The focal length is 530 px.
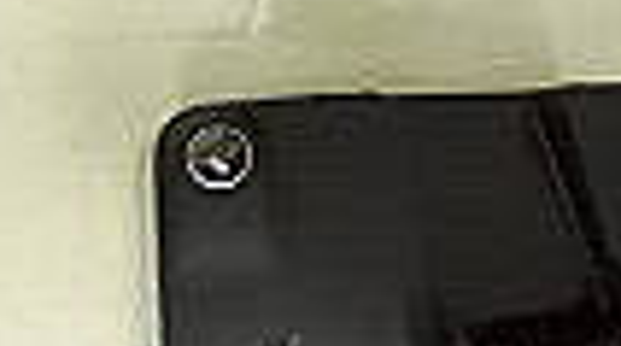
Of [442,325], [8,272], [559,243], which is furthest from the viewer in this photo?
[8,272]

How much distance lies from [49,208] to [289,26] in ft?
1.329

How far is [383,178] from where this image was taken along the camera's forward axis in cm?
48.3

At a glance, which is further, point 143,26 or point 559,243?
point 143,26

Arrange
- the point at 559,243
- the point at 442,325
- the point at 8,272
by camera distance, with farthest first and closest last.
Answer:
1. the point at 8,272
2. the point at 559,243
3. the point at 442,325

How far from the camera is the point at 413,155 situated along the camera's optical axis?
0.531m

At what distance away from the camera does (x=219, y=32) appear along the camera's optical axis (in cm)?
78.4

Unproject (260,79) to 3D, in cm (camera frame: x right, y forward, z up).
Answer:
(-7.1, 78.2, 13.7)

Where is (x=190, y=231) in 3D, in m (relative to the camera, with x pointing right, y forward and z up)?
(-0.096, 0.452, -0.047)

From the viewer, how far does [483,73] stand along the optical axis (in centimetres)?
85.7

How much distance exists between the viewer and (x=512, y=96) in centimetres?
58.5

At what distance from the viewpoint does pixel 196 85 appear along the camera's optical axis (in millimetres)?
764

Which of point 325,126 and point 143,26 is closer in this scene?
point 325,126

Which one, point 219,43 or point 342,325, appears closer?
point 342,325

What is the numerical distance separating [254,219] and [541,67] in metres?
0.655

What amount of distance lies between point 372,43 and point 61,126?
451 millimetres

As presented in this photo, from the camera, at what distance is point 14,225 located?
703 mm

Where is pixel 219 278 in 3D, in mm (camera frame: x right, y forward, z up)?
(-71, 448, -84)

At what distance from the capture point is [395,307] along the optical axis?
452 mm

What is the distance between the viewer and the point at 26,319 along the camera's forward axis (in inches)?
27.06

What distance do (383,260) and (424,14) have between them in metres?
0.534

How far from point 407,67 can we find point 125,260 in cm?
48.9

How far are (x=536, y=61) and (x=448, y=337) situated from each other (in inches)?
24.80
